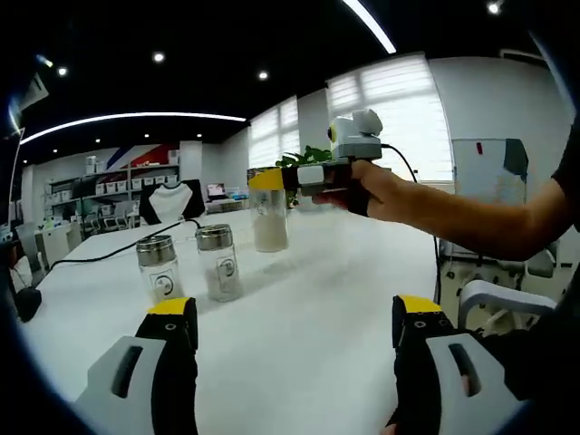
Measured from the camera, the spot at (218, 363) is 4.1 inches away.
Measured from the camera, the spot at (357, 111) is 8.4 inches away.
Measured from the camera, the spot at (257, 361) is 4.4 inches away.
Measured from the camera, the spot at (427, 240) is 14.2 inches away.
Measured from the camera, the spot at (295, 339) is 5.5 inches away.
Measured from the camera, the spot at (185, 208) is 41.4 inches away.
